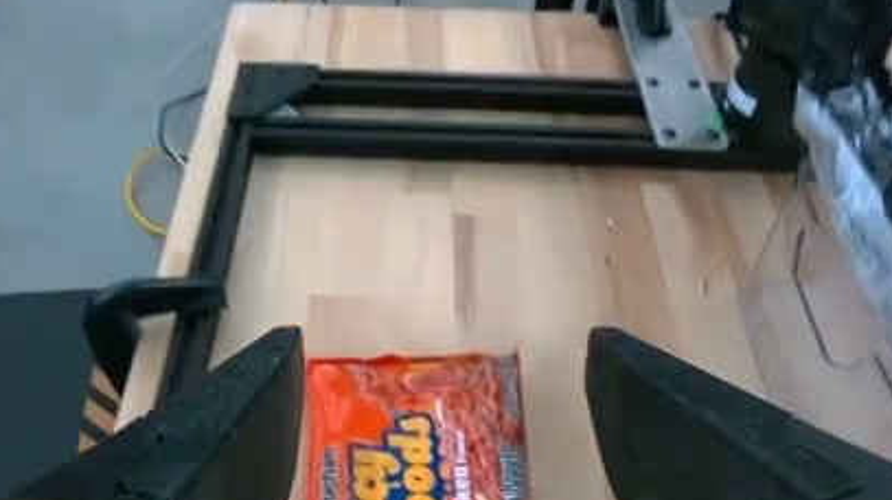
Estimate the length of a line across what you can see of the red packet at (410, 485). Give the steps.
Physical span ~ 10.1 cm
Edges: (307, 485), (527, 485)
Span in pixels = 527 - 307 = 220 px
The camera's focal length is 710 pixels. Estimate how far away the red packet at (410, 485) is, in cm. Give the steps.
Depth = focal length * physical span / span in pixels = 710 * 10.1 / 220 = 32.6 cm
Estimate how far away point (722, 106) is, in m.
0.51
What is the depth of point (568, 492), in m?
0.36
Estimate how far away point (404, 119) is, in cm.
52.2
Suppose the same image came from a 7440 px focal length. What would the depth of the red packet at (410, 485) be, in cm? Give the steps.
Depth = focal length * physical span / span in pixels = 7440 * 10.1 / 220 = 341.6 cm
